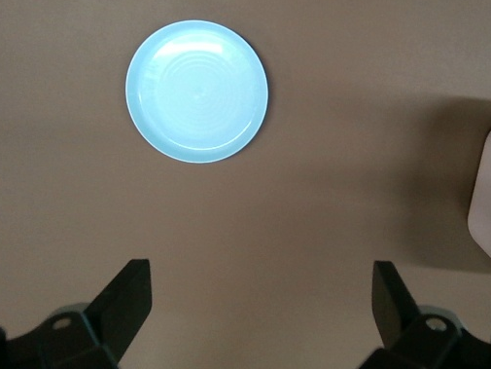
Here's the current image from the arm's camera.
measured fingertip distance to the blue plate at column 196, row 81 (m): 0.379
